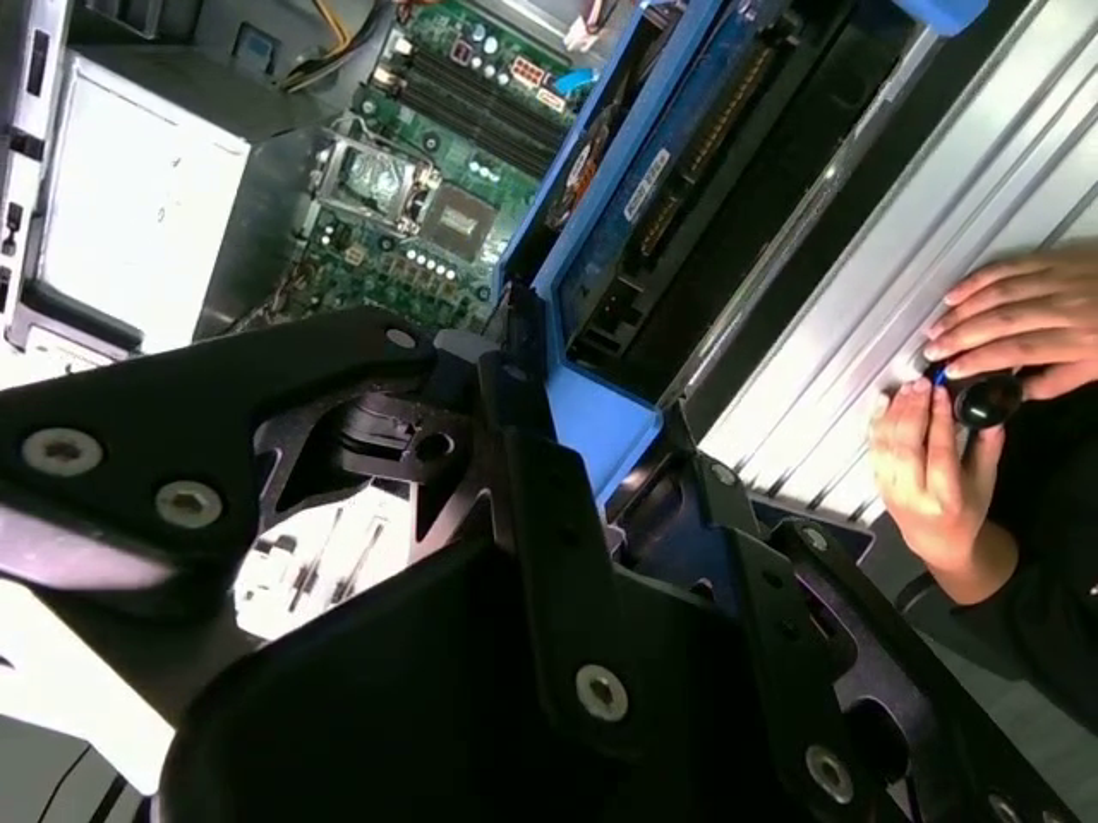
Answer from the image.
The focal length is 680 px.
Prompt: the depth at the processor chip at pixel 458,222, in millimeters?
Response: 457 mm

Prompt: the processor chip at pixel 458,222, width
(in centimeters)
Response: 4.2 cm

